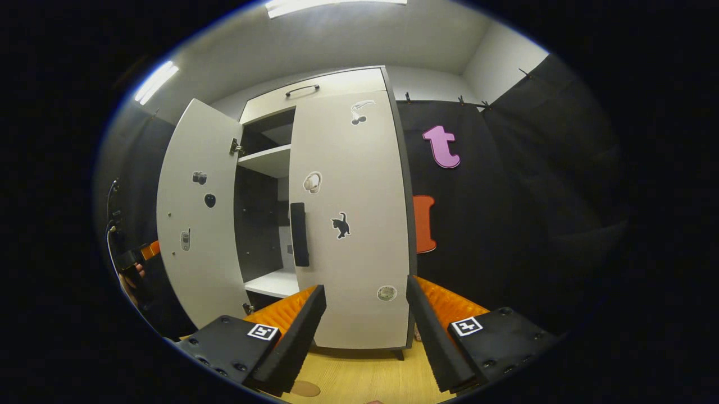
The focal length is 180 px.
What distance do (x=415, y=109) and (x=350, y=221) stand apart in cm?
95.5

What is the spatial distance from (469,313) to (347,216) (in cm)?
31.3

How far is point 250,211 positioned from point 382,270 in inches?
19.76

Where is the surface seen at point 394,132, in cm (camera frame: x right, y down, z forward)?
(7.8, -18.9, 37.3)

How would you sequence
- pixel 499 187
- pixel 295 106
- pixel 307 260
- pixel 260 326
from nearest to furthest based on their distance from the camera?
pixel 260 326, pixel 307 260, pixel 295 106, pixel 499 187

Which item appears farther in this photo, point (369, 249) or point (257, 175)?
point (257, 175)

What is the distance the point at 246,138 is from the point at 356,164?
0.45m

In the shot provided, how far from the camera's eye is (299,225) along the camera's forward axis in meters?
0.36

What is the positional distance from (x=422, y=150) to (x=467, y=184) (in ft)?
1.03

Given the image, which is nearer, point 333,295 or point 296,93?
point 333,295

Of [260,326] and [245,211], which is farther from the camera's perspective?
[245,211]

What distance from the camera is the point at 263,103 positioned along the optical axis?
0.48 meters

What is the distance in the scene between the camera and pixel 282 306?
0.325ft

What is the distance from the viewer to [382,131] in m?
0.38

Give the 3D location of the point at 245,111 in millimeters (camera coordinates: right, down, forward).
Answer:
(-425, -397, 482)

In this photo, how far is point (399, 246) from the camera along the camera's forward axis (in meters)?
0.35

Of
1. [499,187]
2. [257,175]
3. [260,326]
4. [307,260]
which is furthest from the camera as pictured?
[499,187]

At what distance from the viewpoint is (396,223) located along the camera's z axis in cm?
35.3

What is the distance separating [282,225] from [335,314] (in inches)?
19.82

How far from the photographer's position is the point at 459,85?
1.36 meters

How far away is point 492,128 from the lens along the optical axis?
783mm

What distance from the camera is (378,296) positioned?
34.8cm

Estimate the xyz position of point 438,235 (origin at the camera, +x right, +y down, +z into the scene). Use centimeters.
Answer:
(39.2, 16.8, 82.8)
